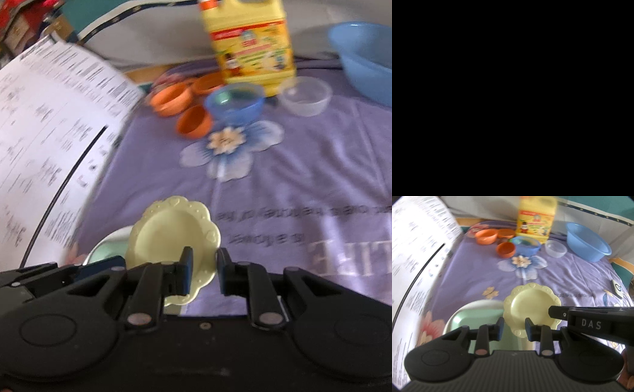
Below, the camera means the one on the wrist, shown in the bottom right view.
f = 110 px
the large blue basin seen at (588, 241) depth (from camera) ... 51.3 centimeters
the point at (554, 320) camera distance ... 16.8 centimeters
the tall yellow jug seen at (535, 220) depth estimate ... 37.9 centimeters
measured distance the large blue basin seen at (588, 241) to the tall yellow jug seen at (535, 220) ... 38.5 centimeters
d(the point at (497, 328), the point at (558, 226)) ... 62.0 centimeters
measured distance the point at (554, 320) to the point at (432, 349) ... 16.6 centimeters
